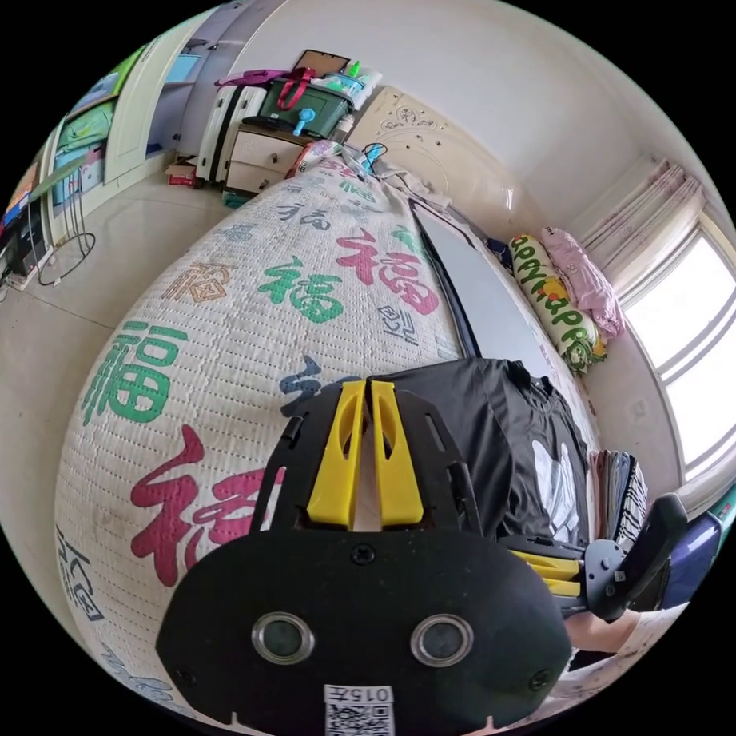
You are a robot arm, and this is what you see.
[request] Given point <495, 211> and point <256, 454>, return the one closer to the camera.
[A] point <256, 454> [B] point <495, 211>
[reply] A
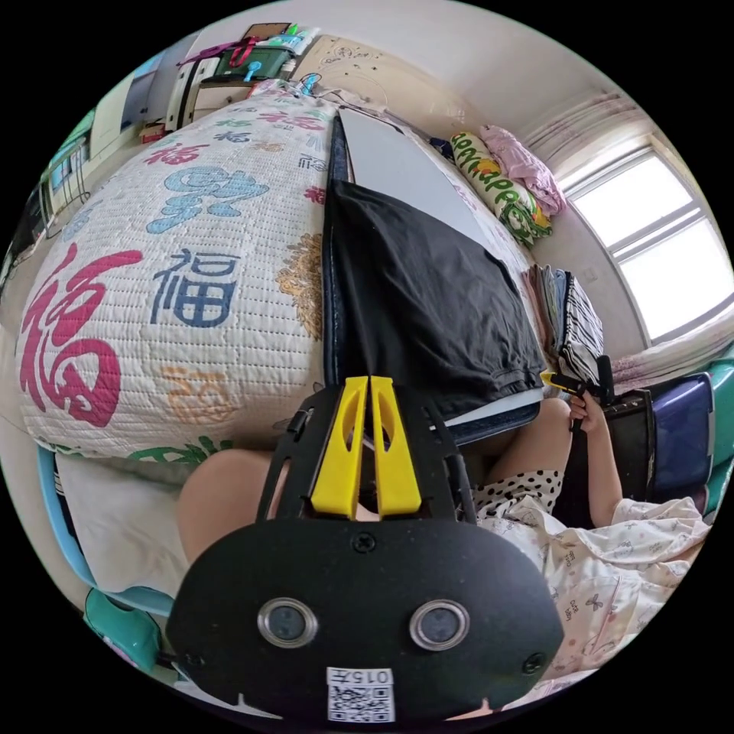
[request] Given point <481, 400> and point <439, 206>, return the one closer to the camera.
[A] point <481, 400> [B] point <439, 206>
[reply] A
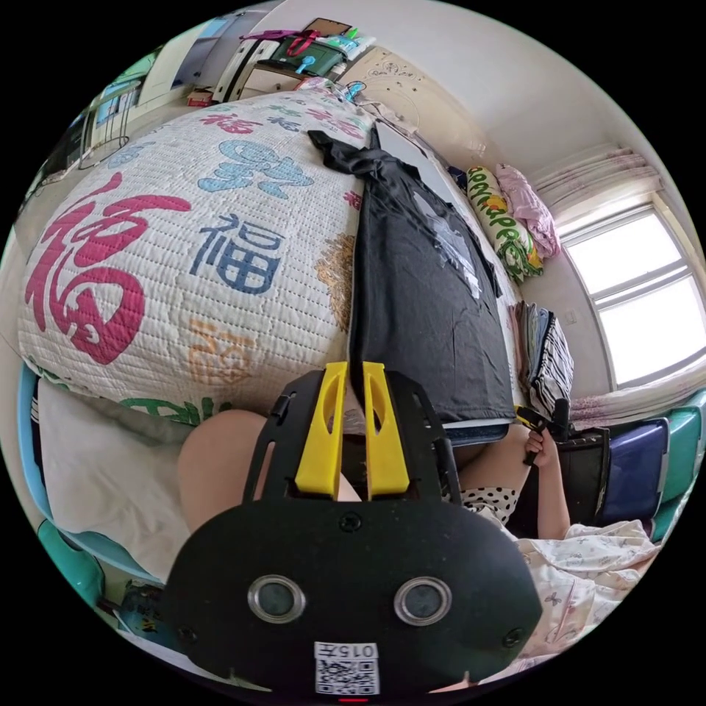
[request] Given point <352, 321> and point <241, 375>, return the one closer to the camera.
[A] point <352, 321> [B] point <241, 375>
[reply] B
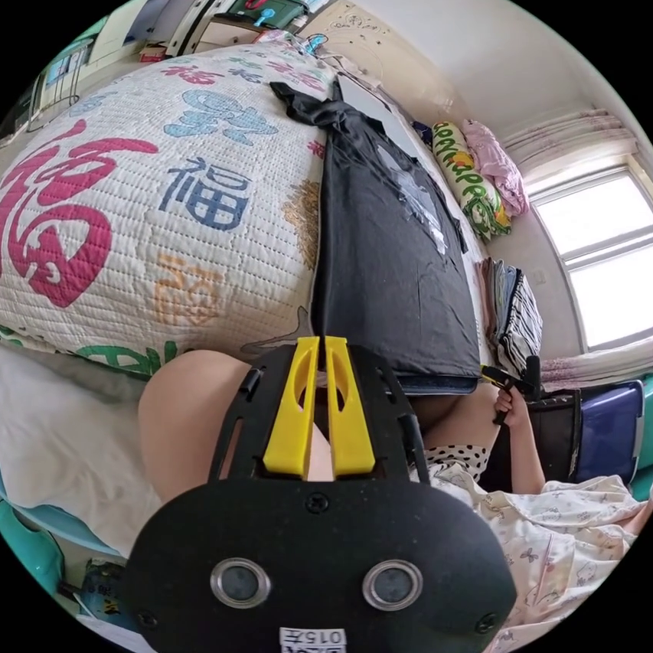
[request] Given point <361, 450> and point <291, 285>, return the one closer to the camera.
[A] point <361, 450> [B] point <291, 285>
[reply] A
